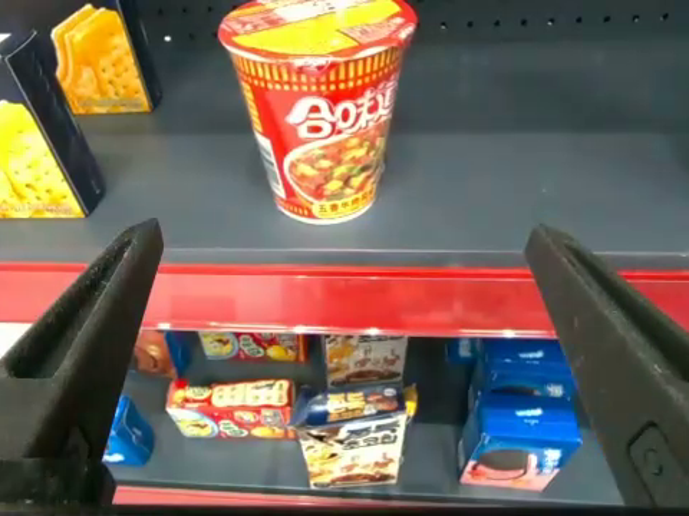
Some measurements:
Query: Q: distance between point 679,446 and point 39,165? In meters, please. A rough figure will do.
Result: ~0.30 m
Query: Relative to point 39,165, how far back does point 475,179 sit? In meters, please. A rough figure will do.
Result: ~0.05 m
Query: Point 656,326 vs point 432,283: is the first one nearer the camera?
Result: Yes
Query: When you look at this picture and think about how far things are from the camera, which would you say is nearer, point 622,181 or point 661,489?
Result: Point 661,489
